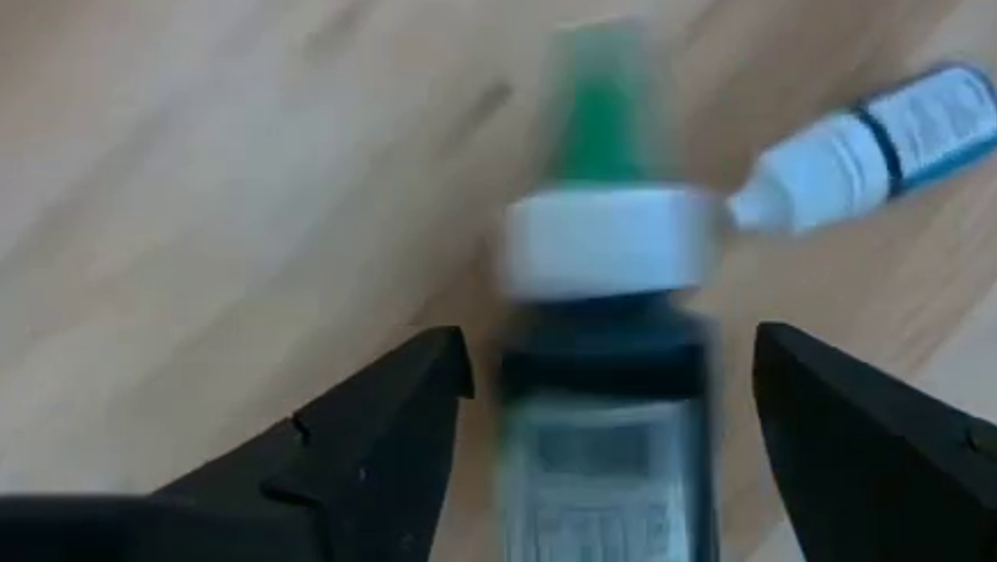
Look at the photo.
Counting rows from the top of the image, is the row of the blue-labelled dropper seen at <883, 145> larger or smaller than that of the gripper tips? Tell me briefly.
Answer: The row number is smaller for the blue-labelled dropper seen at <883, 145>.
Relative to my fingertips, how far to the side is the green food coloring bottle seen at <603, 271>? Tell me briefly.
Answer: About 0.002 meters to the left.
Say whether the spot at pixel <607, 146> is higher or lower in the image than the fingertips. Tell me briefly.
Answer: The spot at pixel <607, 146> is higher in the image.
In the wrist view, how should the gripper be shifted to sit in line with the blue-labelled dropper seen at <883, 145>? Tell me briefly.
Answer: Roughly 0.046 meters to the right and 0.027 meters up.
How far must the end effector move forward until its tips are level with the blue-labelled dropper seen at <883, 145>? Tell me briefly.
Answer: About 0.023 meters, forward only.
